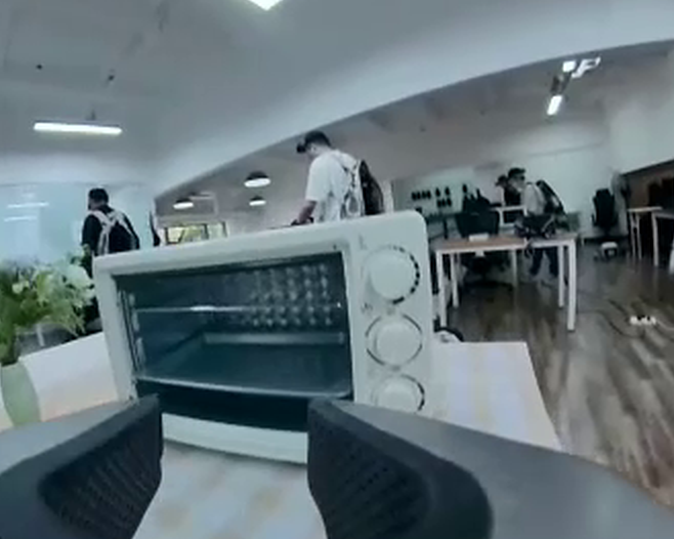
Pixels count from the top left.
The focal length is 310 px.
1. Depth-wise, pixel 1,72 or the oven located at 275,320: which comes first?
Pretty sure it's the oven located at 275,320.
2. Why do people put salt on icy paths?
Salt lowers the freezing point of water, so it helps the ice melt.
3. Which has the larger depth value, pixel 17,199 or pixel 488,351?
The more distant is pixel 17,199.
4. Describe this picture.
A small countertop appliance with a glass door and three knobs sits on a table in front of black gripper jaws, with a few people wearing backpacks in a bright room behind it.
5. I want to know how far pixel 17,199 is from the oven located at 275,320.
Close to 528.5 centimeters.
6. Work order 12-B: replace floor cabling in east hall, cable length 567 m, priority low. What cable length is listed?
The listed cable length is 567 m.
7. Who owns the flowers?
I can't tell from the photo who owns them.
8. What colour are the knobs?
The knobs are white.
